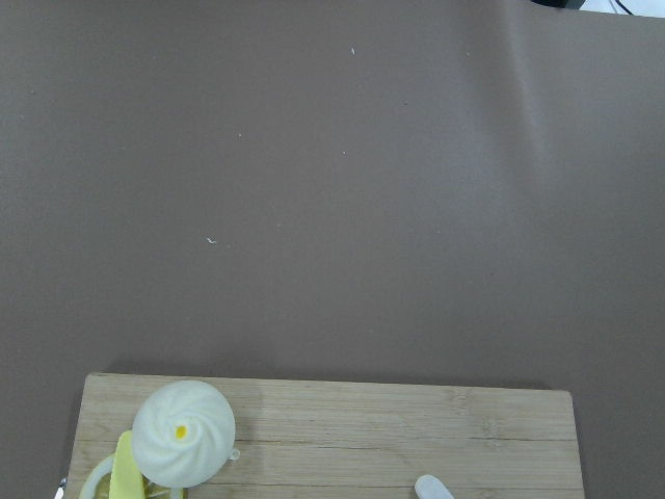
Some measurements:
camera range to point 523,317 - 37 centimeters.
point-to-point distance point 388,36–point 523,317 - 27 centimeters.
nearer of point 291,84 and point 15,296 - Point 15,296.
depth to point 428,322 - 36 centimeters.
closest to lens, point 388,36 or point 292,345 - Point 292,345.
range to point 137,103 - 38 centimeters.
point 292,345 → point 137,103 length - 23 centimeters.
